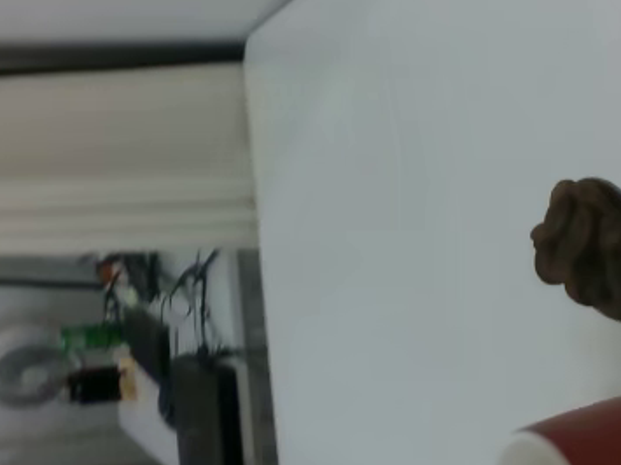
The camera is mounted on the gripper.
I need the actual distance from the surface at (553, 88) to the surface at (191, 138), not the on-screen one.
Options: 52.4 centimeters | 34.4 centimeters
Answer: 52.4 centimeters
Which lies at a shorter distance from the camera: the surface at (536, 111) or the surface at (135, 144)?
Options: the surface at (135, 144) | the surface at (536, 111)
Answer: the surface at (536, 111)
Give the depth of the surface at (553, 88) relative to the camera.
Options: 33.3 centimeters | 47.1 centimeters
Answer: 47.1 centimeters
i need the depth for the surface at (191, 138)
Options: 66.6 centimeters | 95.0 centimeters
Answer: 95.0 centimeters
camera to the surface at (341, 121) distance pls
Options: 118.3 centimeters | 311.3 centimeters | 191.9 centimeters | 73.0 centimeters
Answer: 73.0 centimeters
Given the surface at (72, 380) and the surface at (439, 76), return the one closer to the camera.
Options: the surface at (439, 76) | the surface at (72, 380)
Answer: the surface at (439, 76)
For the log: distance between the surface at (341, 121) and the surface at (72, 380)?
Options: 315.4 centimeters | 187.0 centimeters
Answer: 187.0 centimeters
